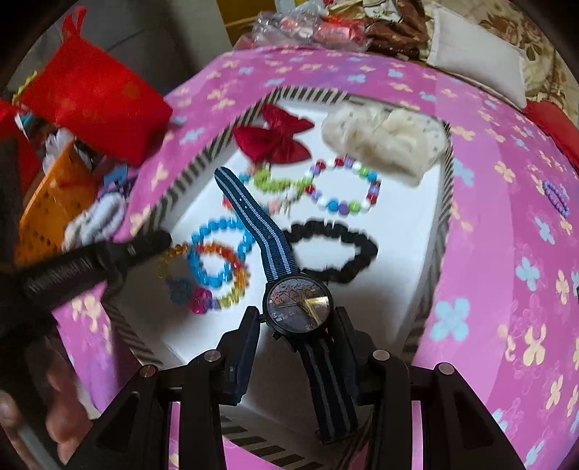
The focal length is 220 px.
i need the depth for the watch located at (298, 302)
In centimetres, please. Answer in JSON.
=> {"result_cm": 11.9}
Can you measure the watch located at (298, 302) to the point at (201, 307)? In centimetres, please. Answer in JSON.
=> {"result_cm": 8.7}
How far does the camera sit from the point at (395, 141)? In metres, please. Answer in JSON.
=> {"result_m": 0.162}
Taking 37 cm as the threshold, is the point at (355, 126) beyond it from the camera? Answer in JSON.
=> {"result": false}
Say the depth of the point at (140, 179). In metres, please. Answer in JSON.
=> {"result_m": 0.262}
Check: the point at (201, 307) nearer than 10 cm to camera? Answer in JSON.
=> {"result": false}
